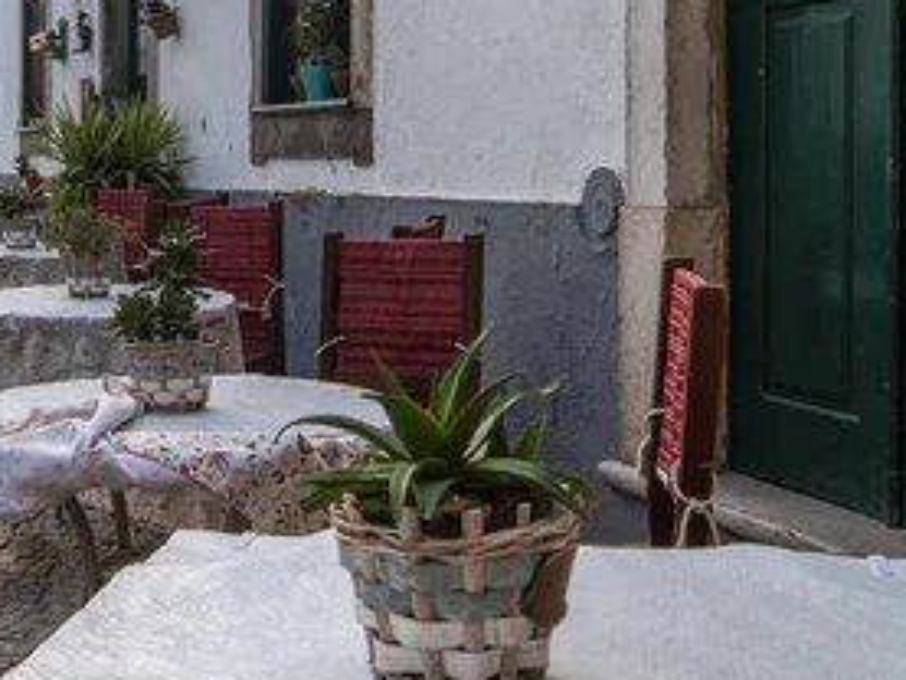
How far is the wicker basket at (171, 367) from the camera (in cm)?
297.1
